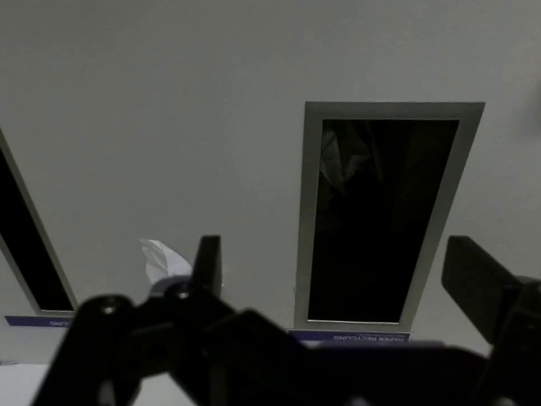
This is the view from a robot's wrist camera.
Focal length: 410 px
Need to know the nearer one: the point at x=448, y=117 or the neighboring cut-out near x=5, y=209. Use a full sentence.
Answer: Comparing how far the point at x=448, y=117 and the neighboring cut-out near x=5, y=209 are from the camera, the nearer is the point at x=448, y=117.
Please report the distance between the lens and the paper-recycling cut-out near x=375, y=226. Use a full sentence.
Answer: Relative to the camera, the paper-recycling cut-out near x=375, y=226 sits at a depth of 47.5 centimeters.
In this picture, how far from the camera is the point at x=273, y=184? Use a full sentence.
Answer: The distance between the lens and the point at x=273, y=184 is 44.1 centimeters.
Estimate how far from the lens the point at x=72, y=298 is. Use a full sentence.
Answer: Looking through the camera, the point at x=72, y=298 is about 56.6 centimeters away.
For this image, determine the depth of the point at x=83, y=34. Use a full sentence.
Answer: The range from the camera to the point at x=83, y=34 is 34.8 centimeters.
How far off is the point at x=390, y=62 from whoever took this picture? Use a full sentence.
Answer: Measured from the camera, the point at x=390, y=62 is 35.9 centimeters away.
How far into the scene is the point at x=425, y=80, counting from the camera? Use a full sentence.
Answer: The point at x=425, y=80 lies at roughly 36.9 centimeters from the camera.
